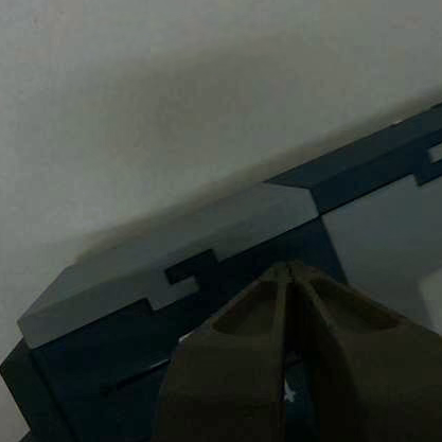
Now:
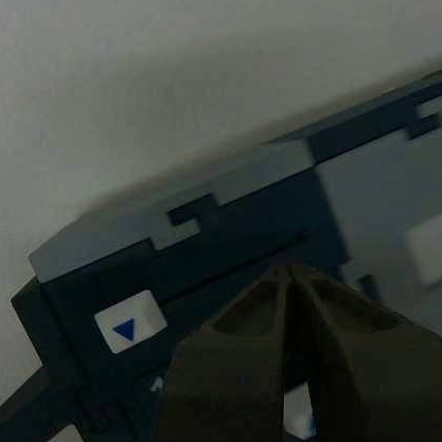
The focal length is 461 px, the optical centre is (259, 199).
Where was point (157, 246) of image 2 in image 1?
[154, 306]
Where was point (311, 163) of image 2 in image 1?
[316, 213]
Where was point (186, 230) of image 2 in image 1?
[183, 289]
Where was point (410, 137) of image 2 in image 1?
[420, 182]
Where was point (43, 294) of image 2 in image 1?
[33, 361]
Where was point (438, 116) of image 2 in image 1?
out of view
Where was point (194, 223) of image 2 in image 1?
[192, 281]
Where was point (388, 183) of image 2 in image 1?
[398, 232]
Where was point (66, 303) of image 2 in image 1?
[57, 370]
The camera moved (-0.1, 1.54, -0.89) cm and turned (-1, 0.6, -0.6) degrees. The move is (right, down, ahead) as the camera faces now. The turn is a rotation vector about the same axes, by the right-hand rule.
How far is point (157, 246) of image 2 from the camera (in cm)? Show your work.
Match in image 1: (154, 306)
Lens distortion: small
Without the rotation = (154, 306) rotated by (1, -0.6, 0.6) degrees = (148, 297)
Parallax in y = 297 - 246 = 51 px
Pixels from centre = 297 - 199 = 98 px
Depth = (focal length * move down - pixels from centre * move ahead) / parallax = (461 * 1.54 - 98 * (-0.89)) / 51 = (709.94 - (-87.22)) / 51 = 797.16 / 51 = 15.6 cm
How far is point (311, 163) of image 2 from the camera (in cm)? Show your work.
Match in image 1: (316, 213)
Lens distortion: small
Without the rotation = (316, 213) rotated by (1, -0.6, 0.6) degrees = (311, 206)
Parallax in y = 206 - 163 = 43 px
Pixels from centre = 206 - 199 = 7 px
Depth = (focal length * move down - pixels from centre * move ahead) / parallax = (461 * 1.54 - 7 * (-0.89)) / 43 = (709.94 - (-6.23)) / 43 = 716.17 / 43 = 16.7 cm
